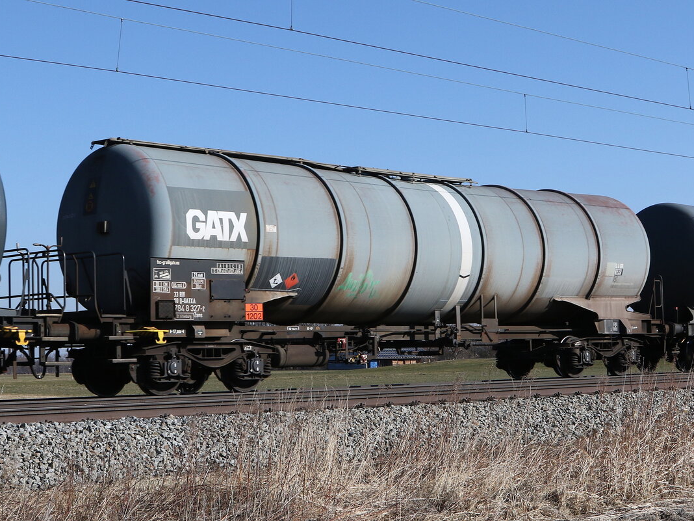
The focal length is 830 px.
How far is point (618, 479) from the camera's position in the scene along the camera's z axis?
7877 millimetres

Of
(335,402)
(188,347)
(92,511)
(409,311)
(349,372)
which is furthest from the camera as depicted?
(349,372)

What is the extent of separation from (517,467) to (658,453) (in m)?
1.83

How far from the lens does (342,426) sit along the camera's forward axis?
9.06 metres

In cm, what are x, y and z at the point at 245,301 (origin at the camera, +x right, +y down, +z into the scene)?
(-166, 67, 1351)

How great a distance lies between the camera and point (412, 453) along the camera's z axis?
27.9 feet

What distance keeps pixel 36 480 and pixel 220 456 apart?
1883 mm

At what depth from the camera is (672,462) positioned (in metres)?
8.67

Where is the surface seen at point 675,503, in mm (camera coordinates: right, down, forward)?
(3080, 2273, 7743)

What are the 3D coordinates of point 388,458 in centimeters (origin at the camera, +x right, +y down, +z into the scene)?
(43, 202, 842)

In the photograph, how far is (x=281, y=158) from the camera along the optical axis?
15.0m

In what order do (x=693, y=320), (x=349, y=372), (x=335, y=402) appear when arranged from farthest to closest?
(x=349, y=372) → (x=693, y=320) → (x=335, y=402)

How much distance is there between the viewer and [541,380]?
1637 cm

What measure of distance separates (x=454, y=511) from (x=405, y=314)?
8.79m

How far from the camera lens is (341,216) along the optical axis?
14344mm

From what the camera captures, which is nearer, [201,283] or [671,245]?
[201,283]

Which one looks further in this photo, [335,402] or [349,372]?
[349,372]

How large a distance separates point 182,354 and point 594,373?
53.9 feet

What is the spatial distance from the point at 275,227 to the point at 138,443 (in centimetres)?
551

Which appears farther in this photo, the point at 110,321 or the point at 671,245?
the point at 671,245

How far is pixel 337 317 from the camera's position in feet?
49.4

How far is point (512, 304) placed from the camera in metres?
17.0

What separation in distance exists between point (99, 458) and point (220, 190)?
5967 mm
